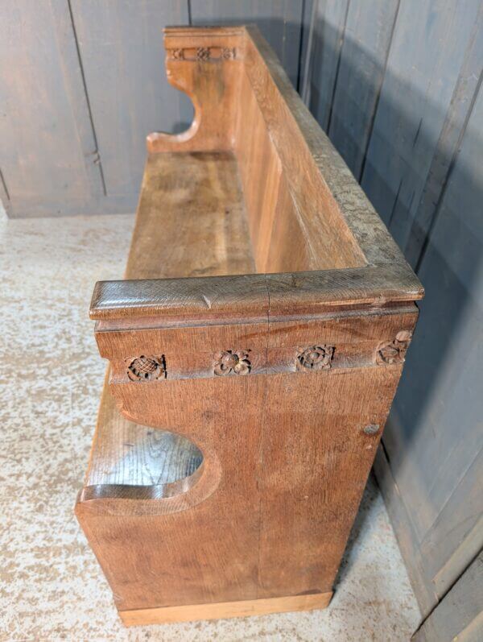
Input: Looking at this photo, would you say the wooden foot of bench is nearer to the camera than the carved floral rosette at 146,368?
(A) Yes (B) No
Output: B
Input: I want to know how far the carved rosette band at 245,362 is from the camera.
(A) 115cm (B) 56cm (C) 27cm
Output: A
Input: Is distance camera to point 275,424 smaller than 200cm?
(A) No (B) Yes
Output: B
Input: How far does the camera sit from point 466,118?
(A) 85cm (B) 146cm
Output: B
